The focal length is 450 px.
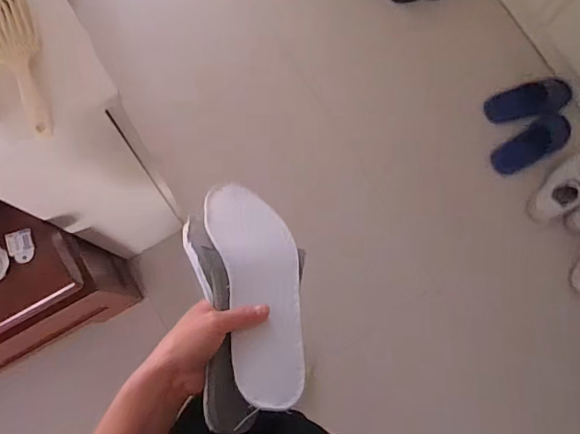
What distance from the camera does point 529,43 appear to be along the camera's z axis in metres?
1.754

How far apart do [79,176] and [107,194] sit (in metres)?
0.257

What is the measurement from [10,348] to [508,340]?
1.774m

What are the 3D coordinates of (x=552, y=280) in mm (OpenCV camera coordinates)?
(879, 224, 1618)

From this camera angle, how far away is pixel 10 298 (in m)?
0.792

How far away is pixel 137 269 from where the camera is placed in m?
1.367

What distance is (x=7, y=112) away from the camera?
0.592 meters

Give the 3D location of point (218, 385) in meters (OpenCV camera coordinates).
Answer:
(-0.067, 0.153, 0.390)

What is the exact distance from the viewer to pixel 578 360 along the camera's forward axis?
1.591 meters

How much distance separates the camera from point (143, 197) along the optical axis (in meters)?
1.330

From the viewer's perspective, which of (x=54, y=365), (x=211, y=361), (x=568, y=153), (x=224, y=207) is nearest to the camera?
(x=211, y=361)

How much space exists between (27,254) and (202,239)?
1.694 ft

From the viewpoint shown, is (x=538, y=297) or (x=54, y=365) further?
(x=538, y=297)

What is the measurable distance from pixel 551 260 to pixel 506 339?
0.388 metres

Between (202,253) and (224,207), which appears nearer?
(202,253)

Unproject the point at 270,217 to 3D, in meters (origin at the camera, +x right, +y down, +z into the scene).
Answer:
(-0.026, 0.002, 0.511)

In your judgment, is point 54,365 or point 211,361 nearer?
point 211,361

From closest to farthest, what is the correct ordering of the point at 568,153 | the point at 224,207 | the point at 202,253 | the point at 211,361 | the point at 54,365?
the point at 211,361 → the point at 202,253 → the point at 224,207 → the point at 54,365 → the point at 568,153

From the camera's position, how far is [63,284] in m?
0.808

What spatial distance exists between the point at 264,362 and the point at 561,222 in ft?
4.778

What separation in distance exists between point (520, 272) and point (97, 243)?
1473 millimetres

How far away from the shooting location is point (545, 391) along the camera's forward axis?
1.712 m

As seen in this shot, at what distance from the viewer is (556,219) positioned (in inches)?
61.12
